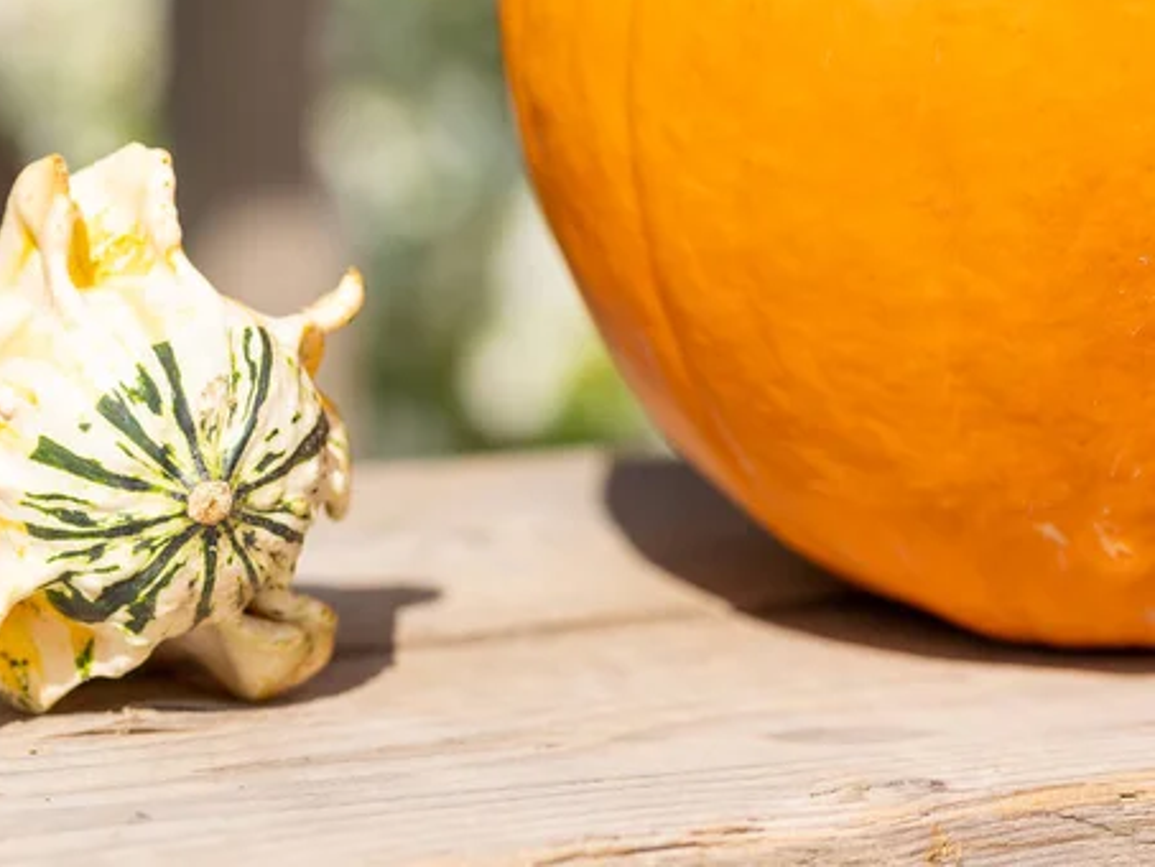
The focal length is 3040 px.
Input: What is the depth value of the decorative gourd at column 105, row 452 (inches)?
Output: approx. 19.9 inches
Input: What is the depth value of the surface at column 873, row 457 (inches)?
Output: approx. 22.0 inches
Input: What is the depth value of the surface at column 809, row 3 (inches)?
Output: approx. 20.9 inches
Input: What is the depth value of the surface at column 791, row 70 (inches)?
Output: approx. 21.0 inches
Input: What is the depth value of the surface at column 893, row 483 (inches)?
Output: approx. 22.0 inches
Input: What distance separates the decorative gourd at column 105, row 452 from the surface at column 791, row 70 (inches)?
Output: approx. 5.4 inches
